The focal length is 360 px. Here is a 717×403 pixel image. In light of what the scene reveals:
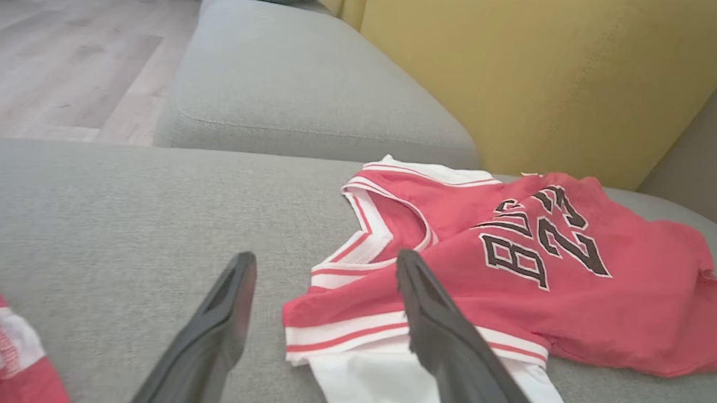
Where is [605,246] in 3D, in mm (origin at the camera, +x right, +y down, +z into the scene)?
(225, 41, 340)

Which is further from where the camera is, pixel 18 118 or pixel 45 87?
pixel 45 87

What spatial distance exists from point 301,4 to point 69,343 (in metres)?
1.717

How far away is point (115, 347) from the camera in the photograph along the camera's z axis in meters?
0.163

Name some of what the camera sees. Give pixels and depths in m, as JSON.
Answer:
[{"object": "jersey", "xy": [587, 303], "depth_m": 0.249}]

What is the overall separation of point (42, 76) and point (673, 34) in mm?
1781

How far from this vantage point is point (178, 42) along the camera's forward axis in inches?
76.78

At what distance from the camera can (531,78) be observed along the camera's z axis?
0.644m

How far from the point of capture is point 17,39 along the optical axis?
1.481 m

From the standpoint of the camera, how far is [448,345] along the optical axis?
7.5cm

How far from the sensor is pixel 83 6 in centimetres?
218.2

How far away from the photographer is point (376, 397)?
0.171 meters

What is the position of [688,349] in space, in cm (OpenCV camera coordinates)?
(23.5, 10.6, 25.7)

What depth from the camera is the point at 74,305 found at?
0.176 metres

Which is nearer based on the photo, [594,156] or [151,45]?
[594,156]

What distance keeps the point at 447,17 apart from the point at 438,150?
1.466ft

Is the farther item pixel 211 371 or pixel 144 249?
pixel 144 249

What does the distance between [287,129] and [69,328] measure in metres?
0.418
